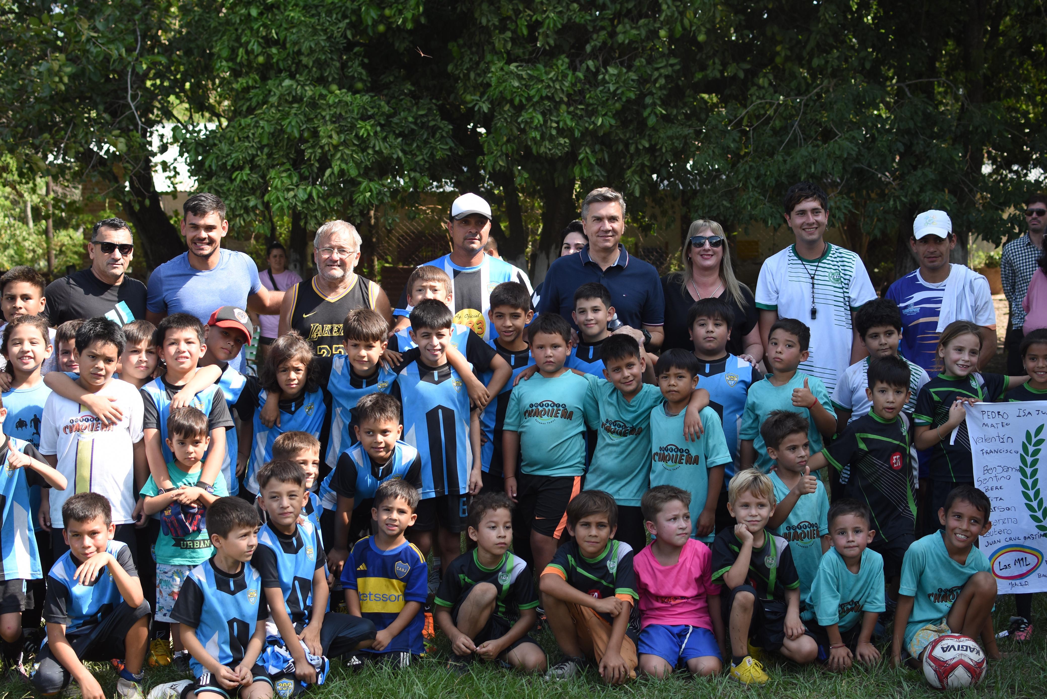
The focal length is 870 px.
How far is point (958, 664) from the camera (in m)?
3.881
